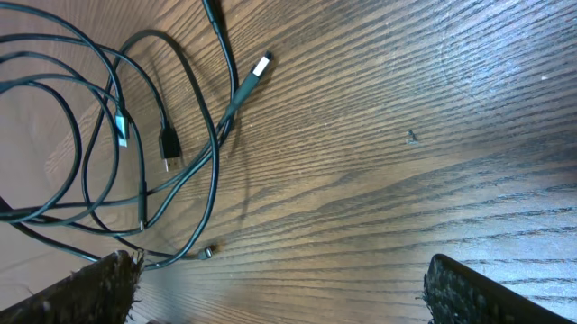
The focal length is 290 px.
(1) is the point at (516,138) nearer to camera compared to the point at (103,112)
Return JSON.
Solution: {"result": true}
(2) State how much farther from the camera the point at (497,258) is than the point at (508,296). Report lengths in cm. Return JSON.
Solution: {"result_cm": 6.6}
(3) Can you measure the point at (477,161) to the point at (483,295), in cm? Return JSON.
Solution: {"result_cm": 7.5}
